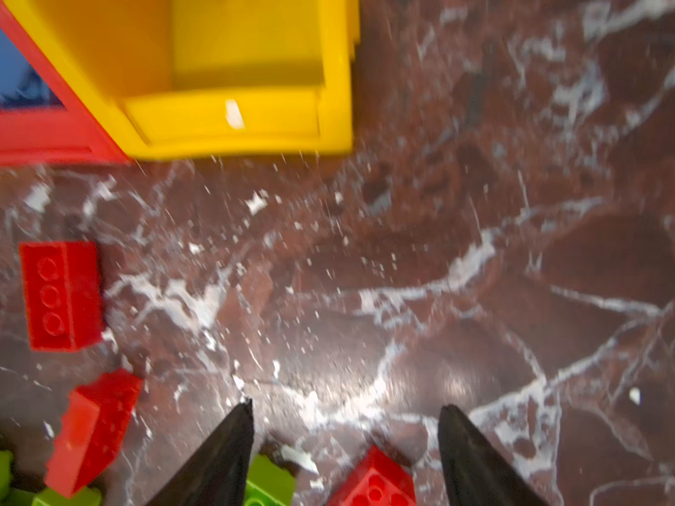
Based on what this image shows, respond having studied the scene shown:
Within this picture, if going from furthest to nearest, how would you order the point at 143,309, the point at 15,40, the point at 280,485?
the point at 143,309, the point at 280,485, the point at 15,40

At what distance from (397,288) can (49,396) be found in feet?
0.86

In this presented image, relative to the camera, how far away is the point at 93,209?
0.20 m

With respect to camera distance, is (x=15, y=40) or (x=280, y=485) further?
(x=280, y=485)

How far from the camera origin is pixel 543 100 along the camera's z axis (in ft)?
0.50

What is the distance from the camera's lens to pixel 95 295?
19.1cm

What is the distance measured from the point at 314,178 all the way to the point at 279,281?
6.4cm

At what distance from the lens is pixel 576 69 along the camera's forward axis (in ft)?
0.49

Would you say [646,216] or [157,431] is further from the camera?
[157,431]

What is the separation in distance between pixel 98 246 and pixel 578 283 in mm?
301

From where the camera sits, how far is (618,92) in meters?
0.15

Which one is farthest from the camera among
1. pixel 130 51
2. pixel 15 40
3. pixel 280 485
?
pixel 280 485

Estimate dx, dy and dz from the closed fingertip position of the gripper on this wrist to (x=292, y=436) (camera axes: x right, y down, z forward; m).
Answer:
(-0.030, 0.062, 0.093)

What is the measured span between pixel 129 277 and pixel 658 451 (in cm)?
33.7

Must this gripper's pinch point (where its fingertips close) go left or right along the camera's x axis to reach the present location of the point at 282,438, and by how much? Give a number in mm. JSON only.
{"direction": "left", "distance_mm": 37}

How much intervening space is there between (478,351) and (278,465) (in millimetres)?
147

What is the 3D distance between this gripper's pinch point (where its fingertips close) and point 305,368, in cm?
9.3

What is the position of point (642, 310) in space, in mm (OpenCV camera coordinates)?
(168, 30, 154)

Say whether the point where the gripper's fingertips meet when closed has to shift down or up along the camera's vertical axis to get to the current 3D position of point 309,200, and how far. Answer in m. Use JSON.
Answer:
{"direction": "up", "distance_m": 0.081}

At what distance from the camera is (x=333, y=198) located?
0.17 meters

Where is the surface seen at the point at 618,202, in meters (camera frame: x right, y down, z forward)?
(0.152, -0.026, 0.152)

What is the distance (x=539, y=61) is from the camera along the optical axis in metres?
0.15

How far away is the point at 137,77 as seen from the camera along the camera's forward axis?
0.484 ft

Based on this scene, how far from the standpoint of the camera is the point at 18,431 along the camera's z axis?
218 mm

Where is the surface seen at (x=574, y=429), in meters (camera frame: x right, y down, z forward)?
(0.139, 0.097, 0.163)

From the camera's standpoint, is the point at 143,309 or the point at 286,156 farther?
the point at 143,309

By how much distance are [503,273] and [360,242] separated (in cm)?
8.4
